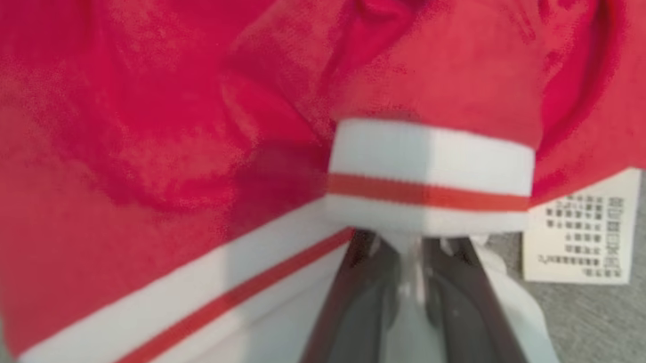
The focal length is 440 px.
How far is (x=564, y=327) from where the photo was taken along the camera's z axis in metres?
0.103

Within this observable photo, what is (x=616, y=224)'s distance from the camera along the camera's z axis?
103 millimetres

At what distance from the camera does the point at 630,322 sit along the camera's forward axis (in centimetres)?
10.1

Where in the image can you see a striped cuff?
(432, 179)

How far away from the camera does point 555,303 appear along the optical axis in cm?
10.4

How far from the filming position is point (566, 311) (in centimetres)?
10.3

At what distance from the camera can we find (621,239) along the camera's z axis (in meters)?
0.102

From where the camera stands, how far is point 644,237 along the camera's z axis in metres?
0.102

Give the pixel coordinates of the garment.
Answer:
(209, 92)
